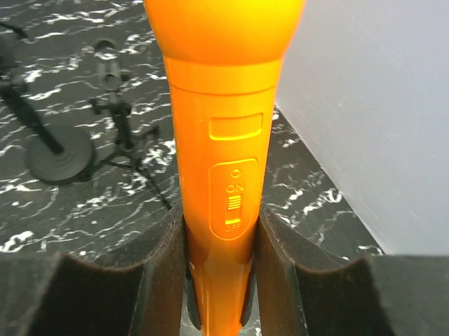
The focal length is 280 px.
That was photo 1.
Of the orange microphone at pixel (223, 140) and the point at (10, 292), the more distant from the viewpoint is the orange microphone at pixel (223, 140).
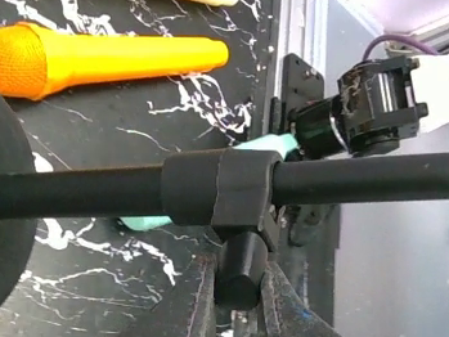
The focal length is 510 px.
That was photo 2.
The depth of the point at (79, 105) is 40 cm.
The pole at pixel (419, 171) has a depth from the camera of 16 cm.
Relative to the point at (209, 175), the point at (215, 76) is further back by 35 cm.
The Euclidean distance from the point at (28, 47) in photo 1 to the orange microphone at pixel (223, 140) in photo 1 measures 66 cm.
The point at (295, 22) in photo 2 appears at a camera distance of 64 cm.
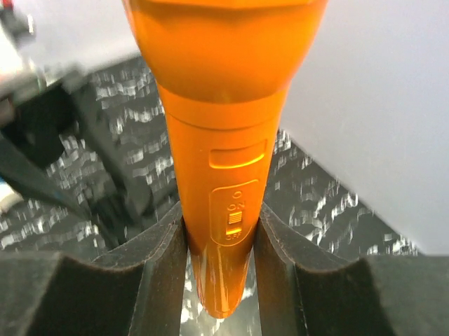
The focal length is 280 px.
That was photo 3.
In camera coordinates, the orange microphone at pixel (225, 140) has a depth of 7 cm.
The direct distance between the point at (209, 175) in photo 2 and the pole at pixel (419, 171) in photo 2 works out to 7 cm.
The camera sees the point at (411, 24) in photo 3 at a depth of 41 cm.
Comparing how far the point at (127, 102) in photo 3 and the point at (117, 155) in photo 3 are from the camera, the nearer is the point at (117, 155) in photo 3.
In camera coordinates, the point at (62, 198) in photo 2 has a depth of 19 cm.
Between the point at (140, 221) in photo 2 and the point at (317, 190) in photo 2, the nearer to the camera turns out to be the point at (317, 190) in photo 2.
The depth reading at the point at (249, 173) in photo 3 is 9 cm.
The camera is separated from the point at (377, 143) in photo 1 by 42 cm.
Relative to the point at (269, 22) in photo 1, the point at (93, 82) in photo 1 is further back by 48 cm.
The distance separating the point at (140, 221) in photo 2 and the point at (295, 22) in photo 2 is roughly 38 cm.
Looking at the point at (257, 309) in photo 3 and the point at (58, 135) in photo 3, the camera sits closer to the point at (58, 135) in photo 3.
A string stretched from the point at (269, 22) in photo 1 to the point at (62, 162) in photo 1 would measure 48 cm.
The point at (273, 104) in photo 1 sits 9 cm from the camera.
